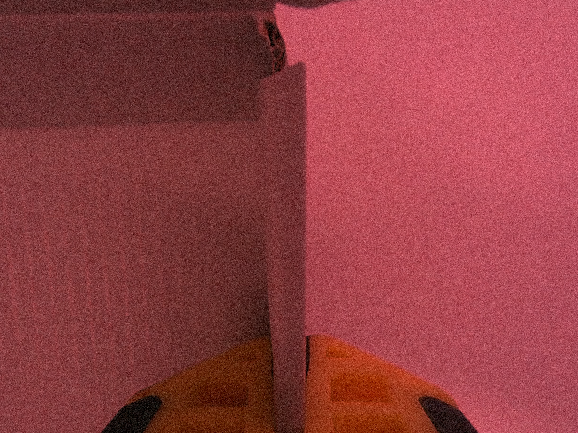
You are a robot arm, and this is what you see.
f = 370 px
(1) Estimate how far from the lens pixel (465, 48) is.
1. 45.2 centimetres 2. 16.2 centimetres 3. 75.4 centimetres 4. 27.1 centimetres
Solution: 2. 16.2 centimetres
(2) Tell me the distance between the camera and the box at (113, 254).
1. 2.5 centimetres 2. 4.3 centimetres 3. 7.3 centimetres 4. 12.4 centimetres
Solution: 4. 12.4 centimetres
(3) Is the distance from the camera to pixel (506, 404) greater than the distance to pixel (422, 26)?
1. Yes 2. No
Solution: 2. No
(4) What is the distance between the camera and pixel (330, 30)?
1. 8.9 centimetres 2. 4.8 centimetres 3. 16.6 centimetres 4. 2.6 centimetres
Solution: 3. 16.6 centimetres
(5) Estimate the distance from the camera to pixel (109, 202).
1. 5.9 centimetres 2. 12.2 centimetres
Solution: 2. 12.2 centimetres
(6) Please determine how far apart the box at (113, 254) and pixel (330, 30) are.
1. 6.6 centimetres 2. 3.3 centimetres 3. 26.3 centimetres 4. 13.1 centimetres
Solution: 4. 13.1 centimetres
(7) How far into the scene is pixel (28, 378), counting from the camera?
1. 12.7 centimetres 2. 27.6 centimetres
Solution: 1. 12.7 centimetres
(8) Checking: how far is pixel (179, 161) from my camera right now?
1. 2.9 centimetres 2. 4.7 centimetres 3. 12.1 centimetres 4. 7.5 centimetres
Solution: 3. 12.1 centimetres
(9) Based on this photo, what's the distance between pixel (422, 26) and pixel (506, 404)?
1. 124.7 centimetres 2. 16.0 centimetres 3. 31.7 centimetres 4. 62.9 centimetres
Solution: 2. 16.0 centimetres
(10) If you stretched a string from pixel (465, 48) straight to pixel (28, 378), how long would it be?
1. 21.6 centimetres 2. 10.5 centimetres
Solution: 1. 21.6 centimetres
